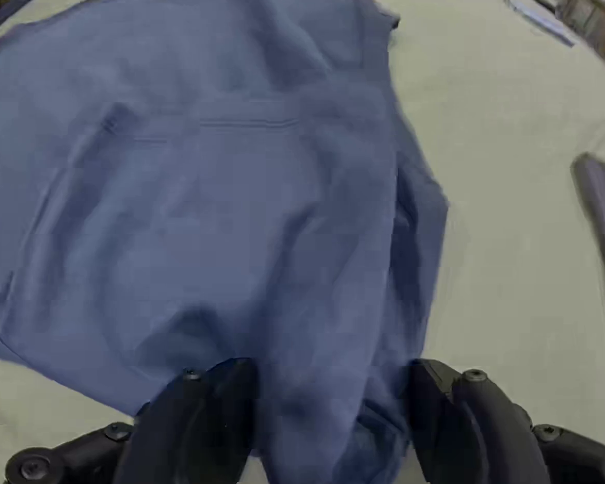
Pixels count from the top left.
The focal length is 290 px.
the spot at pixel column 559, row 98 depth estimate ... 7.9 inches
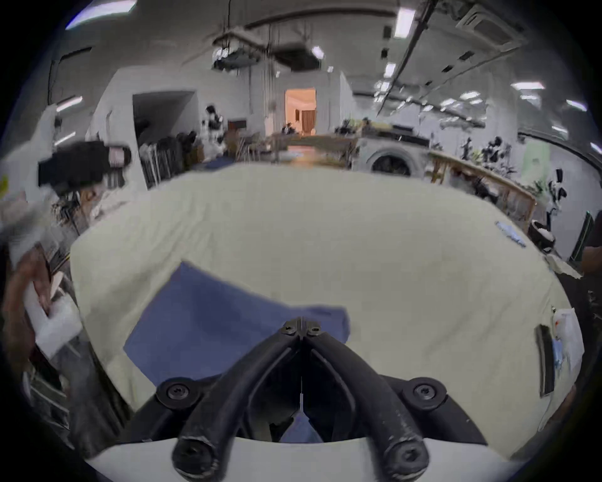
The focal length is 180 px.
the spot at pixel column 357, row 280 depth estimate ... 10.1 inches
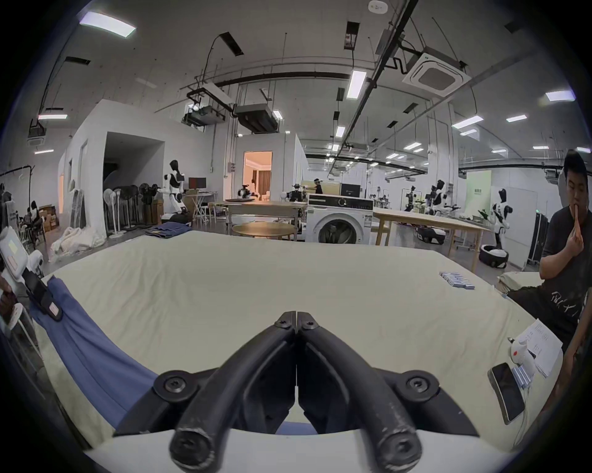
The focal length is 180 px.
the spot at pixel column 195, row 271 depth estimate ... 21.5 inches
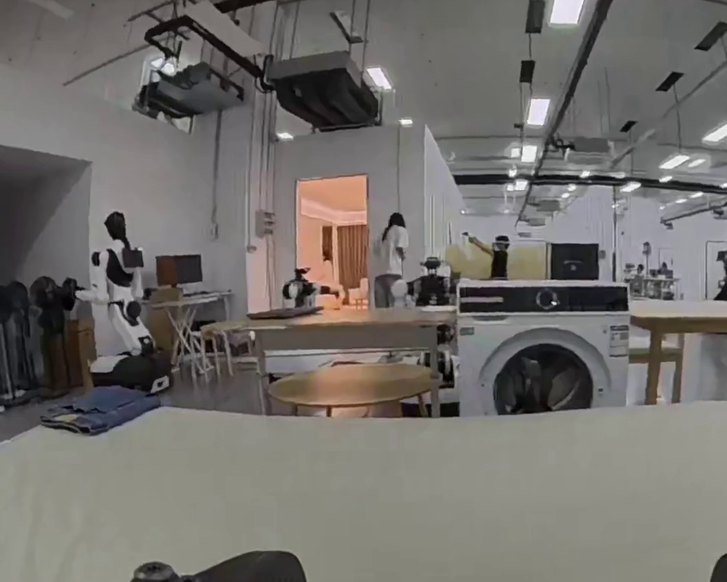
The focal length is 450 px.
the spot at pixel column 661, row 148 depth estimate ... 283.2 inches
